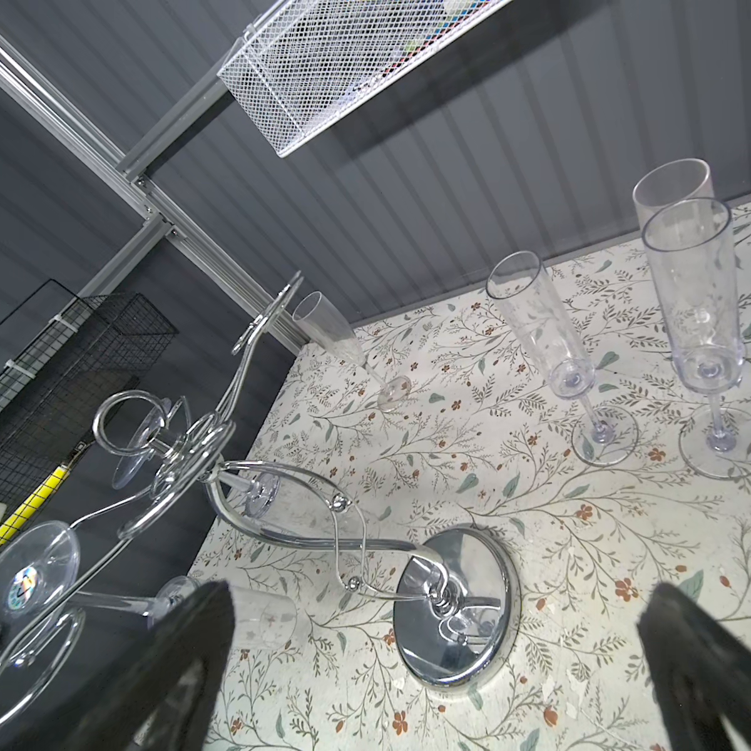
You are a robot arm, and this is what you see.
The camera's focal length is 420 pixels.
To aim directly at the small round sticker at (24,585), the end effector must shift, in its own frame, down.
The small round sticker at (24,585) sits 28.1 cm from the gripper's fingertips.
